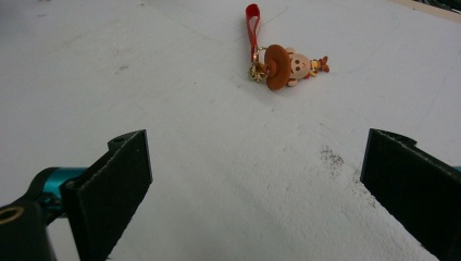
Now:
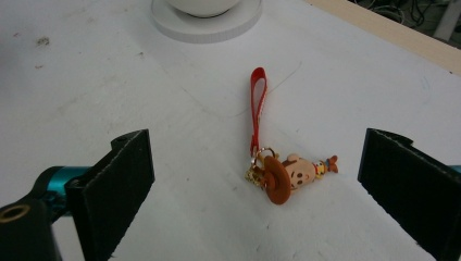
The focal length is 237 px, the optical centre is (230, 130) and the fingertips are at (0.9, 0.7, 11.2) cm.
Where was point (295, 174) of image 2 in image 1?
[293, 60]
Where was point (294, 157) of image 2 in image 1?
[291, 50]
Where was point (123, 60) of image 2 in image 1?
[125, 9]
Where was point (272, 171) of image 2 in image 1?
[273, 58]
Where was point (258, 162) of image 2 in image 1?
[259, 59]
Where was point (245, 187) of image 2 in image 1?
[248, 85]
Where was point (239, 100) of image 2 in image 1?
[237, 31]
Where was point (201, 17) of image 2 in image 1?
out of view
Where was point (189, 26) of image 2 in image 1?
out of view
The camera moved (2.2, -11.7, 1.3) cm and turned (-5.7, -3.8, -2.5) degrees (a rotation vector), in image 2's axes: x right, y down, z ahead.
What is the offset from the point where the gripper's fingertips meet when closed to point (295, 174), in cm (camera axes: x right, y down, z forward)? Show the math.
Same point in image 1: (293, 60)
Lens distortion: small
With the camera's turn undone = (293, 60) rotated by (5.7, 3.8, 2.5) degrees = (316, 35)
Parallax in y = 35 - 174 = -139 px
Pixels from centre = 35 - 130 = -95 px
Depth = (focal length * move down - pixels from centre * move ahead) / parallax = (237 * (-11.7) - (-95) * 1.3) / (-139) = (-2772.9 - (-123.5)) / (-139) = -2649.4 / (-139) = 19.1 cm
Right of the camera = (x - centre x) * depth / focal length = (295 - 230) * 19.1 / 237 = 5.2 cm
Down from the camera = (y - centre y) * depth / focal length = (174 - 130) * 19.1 / 237 = 3.5 cm
From the fingertips = (right, down, depth) - fingertips = (5.2, 3.5, 19.1) - (0.9, 0.7, 11.2) = (4.3, 2.8, 7.9) cm
Between the fingers? no
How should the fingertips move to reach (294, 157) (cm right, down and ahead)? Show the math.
Same point in image 1: (291, 50)
Lens distortion: small
With the camera's turn undone = (291, 50) rotated by (5.7, 3.8, 2.5) degrees = (315, 24)
Parallax in y = 24 - 157 = -133 px
Pixels from centre = 24 - 130 = -106 px
Depth = (focal length * move down - pixels from centre * move ahead) / parallax = (237 * (-11.7) - (-106) * 1.3) / (-133) = (-2772.9 - (-137.8)) / (-133) = -2635.1 / (-133) = 19.8 cm
Right of the camera = (x - centre x) * depth / focal length = (294 - 230) * 19.8 / 237 = 5.3 cm
Down from the camera = (y - centre y) * depth / focal length = (157 - 130) * 19.8 / 237 = 2.3 cm
From the fingertips = (right, down, depth) - fingertips = (5.3, 2.3, 19.8) - (0.9, 0.7, 11.2) = (4.4, 1.6, 8.6) cm
Between the fingers? no
